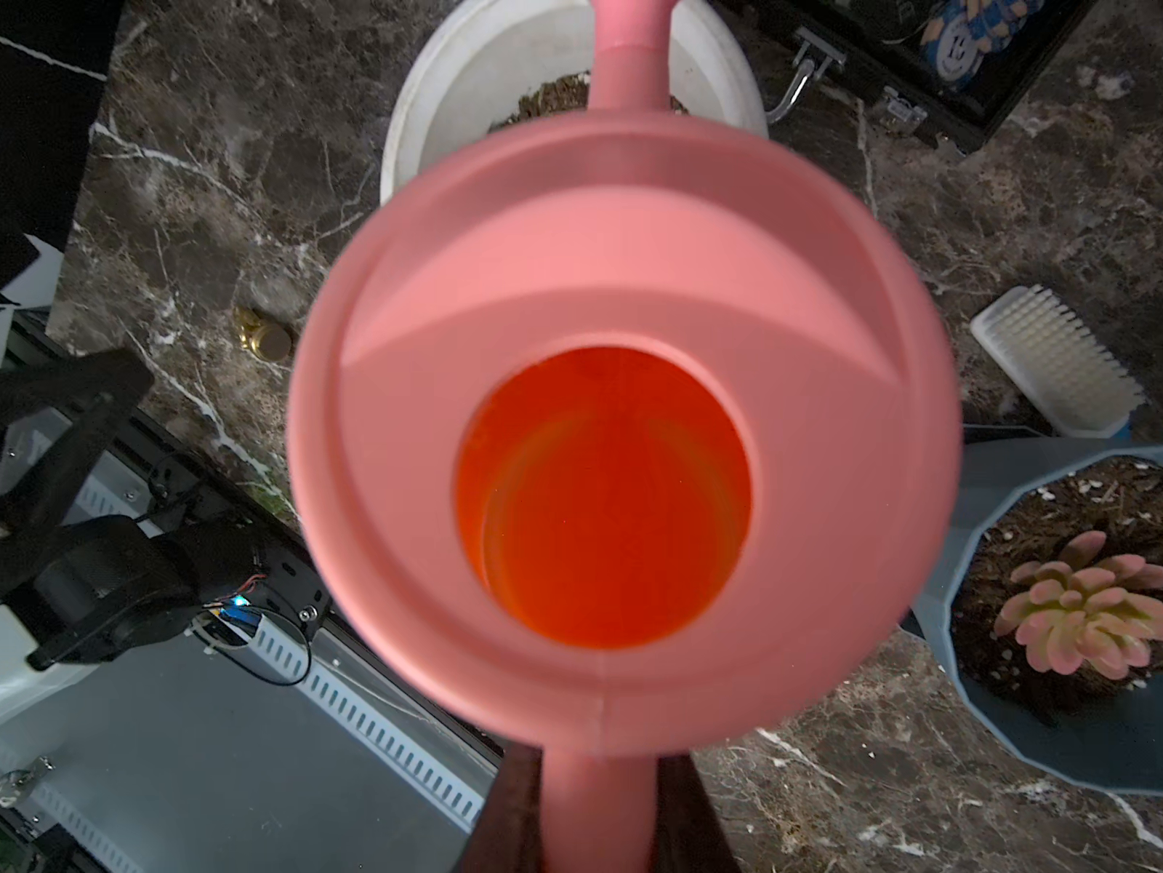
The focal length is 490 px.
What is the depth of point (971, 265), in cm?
29.4
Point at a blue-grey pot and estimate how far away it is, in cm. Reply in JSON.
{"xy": [1137, 740], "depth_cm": 22.1}
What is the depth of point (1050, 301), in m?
0.265
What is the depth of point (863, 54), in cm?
26.3
